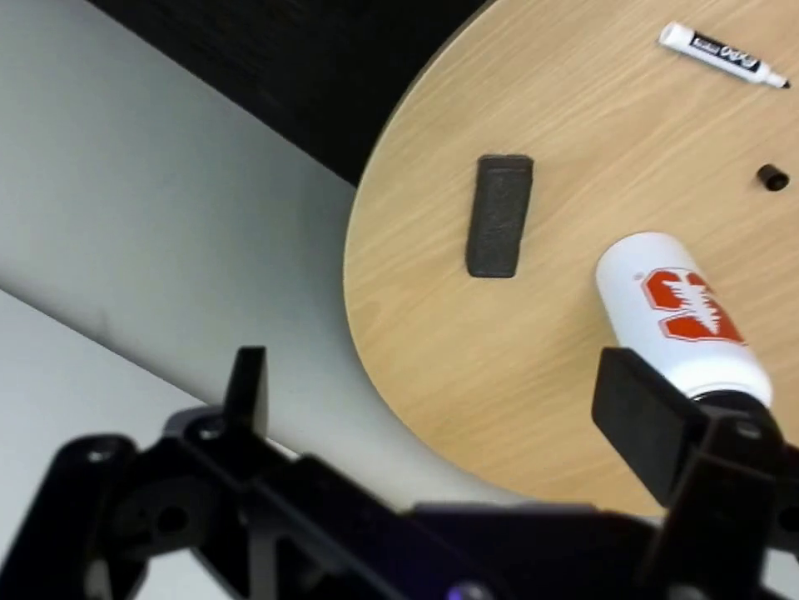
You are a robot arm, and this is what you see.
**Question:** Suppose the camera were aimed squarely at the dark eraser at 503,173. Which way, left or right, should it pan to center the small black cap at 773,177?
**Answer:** Right

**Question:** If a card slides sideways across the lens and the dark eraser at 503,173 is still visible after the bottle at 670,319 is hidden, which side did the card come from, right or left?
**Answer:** Right

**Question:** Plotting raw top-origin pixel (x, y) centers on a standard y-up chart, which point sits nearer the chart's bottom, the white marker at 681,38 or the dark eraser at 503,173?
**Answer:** The white marker

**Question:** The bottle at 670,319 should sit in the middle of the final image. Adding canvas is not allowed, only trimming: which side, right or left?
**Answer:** Left

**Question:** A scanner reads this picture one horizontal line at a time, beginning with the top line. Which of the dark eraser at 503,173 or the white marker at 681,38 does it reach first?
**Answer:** The white marker

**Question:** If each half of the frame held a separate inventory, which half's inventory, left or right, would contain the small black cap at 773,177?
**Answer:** Right

